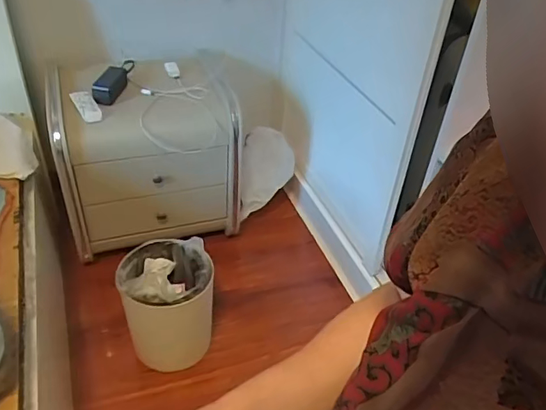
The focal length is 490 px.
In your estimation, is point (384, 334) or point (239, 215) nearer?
point (384, 334)

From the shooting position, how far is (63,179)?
1.325 meters

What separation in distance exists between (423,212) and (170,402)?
3.426ft

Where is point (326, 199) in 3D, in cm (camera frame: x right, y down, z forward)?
(20.2, -2.0, 184.1)

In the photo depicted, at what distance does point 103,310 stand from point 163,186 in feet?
1.416

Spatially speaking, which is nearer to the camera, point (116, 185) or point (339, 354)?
point (339, 354)

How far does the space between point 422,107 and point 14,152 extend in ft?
3.466

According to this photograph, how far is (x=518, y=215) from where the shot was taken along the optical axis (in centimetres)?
25.3

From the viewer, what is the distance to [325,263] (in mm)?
1541

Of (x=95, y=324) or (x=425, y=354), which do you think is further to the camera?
(x=95, y=324)

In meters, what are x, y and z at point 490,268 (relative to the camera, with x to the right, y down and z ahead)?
(0.115, 0.034, 0.261)

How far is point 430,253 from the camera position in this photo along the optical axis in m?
0.296

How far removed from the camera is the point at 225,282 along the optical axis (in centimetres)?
142.8

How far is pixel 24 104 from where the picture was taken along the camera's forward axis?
1.441 metres

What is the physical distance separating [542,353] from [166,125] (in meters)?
1.210

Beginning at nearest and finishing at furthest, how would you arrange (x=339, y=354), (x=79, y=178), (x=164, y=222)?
(x=339, y=354) → (x=79, y=178) → (x=164, y=222)

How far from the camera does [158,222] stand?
1.482 meters

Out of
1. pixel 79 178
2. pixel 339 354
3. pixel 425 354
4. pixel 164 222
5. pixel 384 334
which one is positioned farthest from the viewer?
pixel 164 222

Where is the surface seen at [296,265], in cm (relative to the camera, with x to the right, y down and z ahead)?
(7.2, 18.5, 151.6)

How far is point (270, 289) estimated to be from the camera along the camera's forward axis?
4.611 ft

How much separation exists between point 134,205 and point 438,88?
0.872 metres

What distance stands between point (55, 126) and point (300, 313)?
80.5 cm

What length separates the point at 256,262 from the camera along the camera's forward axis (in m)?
1.516
